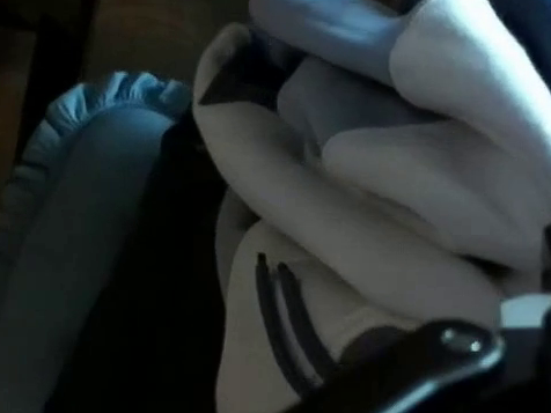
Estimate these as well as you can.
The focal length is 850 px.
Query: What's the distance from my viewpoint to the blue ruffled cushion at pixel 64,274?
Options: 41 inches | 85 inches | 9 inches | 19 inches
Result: 41 inches
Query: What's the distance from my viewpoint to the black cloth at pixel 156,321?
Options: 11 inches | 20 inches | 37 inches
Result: 37 inches
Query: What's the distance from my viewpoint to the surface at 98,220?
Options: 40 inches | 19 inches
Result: 40 inches
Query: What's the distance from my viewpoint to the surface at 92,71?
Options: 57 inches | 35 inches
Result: 57 inches
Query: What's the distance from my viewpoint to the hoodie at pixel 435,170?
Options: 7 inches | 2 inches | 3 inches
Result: 7 inches
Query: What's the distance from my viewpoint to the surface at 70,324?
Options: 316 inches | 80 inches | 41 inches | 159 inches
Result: 41 inches
